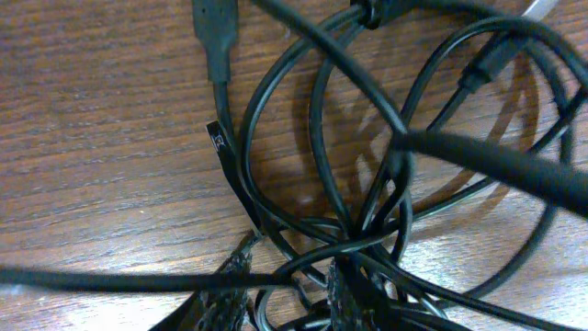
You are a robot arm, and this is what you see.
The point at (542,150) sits 107 mm from the camera.
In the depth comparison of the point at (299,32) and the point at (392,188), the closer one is the point at (299,32).
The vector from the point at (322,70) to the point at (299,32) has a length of 13 mm.
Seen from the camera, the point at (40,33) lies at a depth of 85 mm.
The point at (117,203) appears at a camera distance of 100 mm.
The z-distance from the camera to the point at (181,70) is 91 mm.
